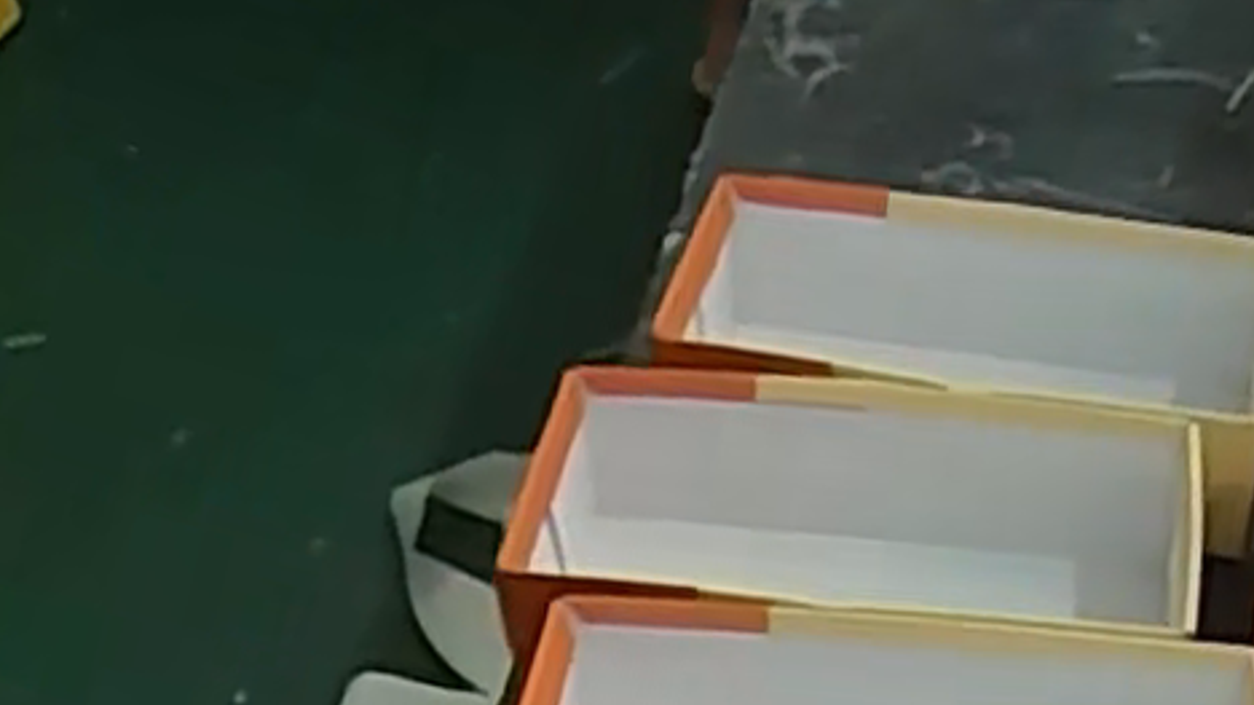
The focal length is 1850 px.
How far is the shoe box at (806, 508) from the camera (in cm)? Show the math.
Opposite edges: (511, 512), (1203, 494)
Physical size: about 29.9 cm
Apparent size = sqrt((1203 - 511)^2 + (512 - 494)^2) = 692 px
Depth = focal length * physical size / apparent size = 1850 * 29.9 / 692 = 79.9 cm
